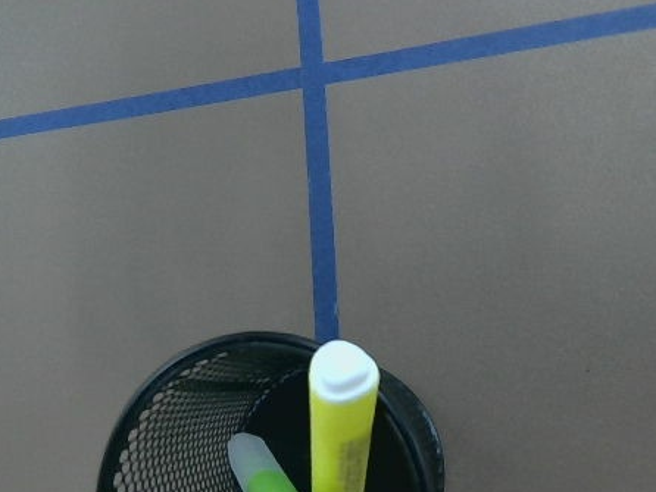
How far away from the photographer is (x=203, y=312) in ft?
0.94

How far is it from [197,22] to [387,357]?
17.7 cm

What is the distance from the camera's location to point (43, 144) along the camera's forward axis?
0.32 meters

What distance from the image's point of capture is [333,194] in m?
0.28

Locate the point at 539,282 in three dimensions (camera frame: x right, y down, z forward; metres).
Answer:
(0.079, 0.014, 0.259)

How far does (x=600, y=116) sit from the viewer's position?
0.870ft

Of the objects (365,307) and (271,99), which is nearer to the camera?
(365,307)

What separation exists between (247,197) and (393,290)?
0.07m

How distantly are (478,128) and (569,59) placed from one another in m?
0.04

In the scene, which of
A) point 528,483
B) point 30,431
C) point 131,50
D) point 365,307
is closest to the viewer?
point 528,483

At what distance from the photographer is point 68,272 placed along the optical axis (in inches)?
12.01

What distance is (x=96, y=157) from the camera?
1.028ft

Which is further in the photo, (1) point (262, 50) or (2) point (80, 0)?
(2) point (80, 0)

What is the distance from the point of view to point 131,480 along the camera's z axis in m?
0.20

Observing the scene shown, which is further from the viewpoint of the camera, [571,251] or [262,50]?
[262,50]

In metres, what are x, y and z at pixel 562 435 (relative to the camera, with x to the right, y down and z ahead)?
(0.084, 0.068, 0.247)

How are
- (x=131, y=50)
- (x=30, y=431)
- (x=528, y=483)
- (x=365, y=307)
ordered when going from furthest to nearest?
(x=131, y=50)
(x=30, y=431)
(x=365, y=307)
(x=528, y=483)

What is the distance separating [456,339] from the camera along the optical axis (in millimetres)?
261

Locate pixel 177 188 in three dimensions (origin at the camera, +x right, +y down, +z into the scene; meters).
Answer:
(-0.067, -0.026, 0.301)

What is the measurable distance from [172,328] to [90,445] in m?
0.06

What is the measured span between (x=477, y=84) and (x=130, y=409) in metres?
0.18

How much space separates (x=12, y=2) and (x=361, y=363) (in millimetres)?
295

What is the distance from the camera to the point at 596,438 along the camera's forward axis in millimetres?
245
